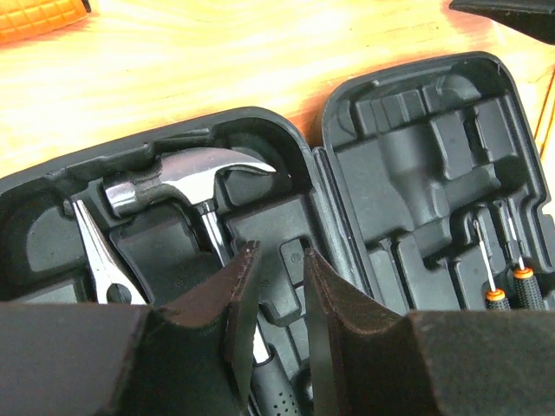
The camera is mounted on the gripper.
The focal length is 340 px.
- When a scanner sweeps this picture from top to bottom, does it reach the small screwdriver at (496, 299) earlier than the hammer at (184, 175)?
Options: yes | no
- no
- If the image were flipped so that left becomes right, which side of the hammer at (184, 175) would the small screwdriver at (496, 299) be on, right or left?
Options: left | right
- left
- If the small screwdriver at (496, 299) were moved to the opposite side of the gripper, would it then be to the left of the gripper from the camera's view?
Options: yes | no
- yes
